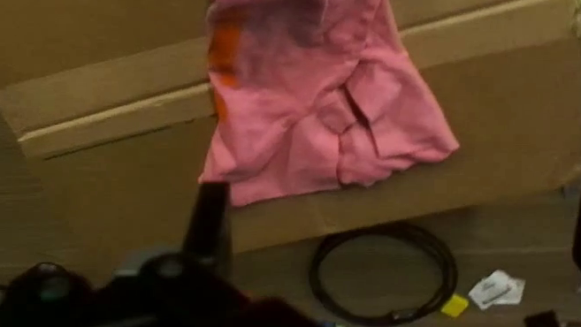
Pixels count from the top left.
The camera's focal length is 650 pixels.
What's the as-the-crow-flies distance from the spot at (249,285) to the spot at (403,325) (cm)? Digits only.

25.7

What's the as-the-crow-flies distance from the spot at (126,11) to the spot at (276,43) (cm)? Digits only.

11.8

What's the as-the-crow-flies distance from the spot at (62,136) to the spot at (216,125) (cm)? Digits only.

13.3

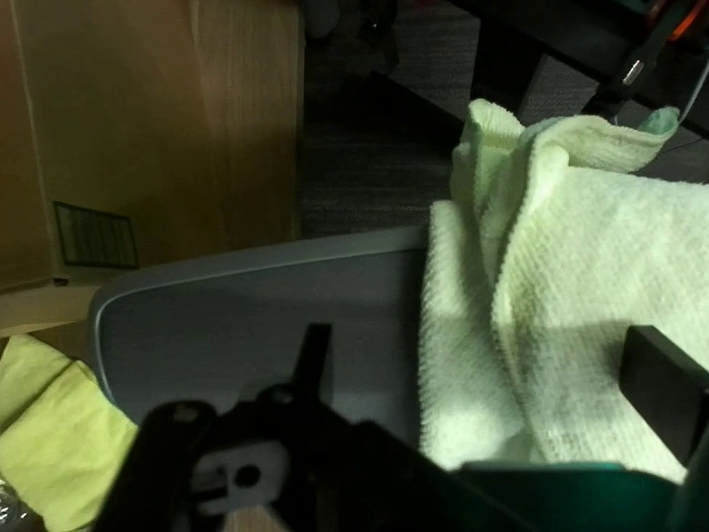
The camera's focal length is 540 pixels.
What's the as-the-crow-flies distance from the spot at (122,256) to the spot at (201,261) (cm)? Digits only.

18.8

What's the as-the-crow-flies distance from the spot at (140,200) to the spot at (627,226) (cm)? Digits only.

34.7

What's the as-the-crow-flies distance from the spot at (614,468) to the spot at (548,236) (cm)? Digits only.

8.2

